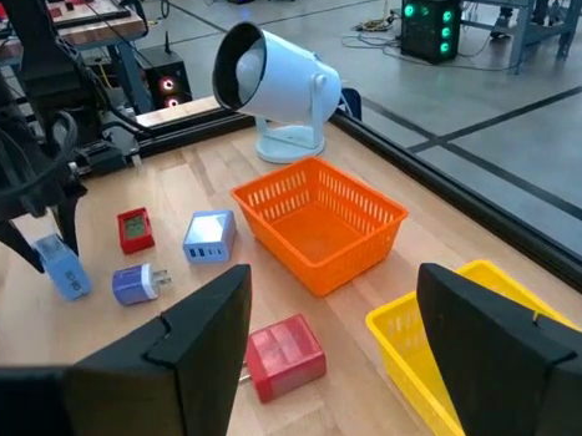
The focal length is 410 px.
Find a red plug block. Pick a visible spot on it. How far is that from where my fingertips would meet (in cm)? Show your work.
Where the fingertips would meet: at (340, 282), depth: about 10.9 cm
Red plug block: at (284, 358), depth: about 29.7 cm
Ahead = object depth - fingertip depth = 29.7 - 10.9 = 18.8 cm
Right of the fingertips: about -2.3 cm
Down from the fingertips: about 8.8 cm
Total distance = sqrt(ahead^2 + right^2 + down^2) = sqrt(18.8^2 + (-2.3)^2 + 8.8^2) = 20.9 cm
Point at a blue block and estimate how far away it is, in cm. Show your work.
Position in the image: (60, 260)
Opposite edges: (47, 236), (79, 297)
Apparent size = sqrt((79 - 47)^2 + (297 - 236)^2) = 69 px
Physical size: about 6.7 cm
Depth = focal length * physical size / apparent size = 410 * 6.7 / 69 = 39.8 cm
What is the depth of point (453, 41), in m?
3.332
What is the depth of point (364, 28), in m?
4.268
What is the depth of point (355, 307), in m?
0.361
